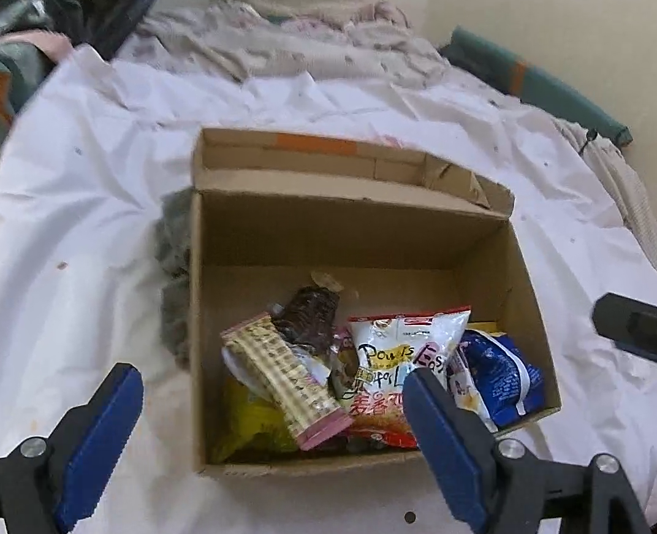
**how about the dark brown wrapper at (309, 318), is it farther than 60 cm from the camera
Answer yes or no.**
No.

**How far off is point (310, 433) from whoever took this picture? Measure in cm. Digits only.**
20.5

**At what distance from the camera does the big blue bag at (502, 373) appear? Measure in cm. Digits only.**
25.7

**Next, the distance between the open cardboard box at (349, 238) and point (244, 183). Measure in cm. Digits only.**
10.8

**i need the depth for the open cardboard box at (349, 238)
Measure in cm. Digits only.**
32.3

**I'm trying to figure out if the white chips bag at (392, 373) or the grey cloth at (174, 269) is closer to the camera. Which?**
white chips bag

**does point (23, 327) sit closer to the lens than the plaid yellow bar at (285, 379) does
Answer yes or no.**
No.

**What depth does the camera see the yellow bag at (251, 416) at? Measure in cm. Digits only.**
23.3

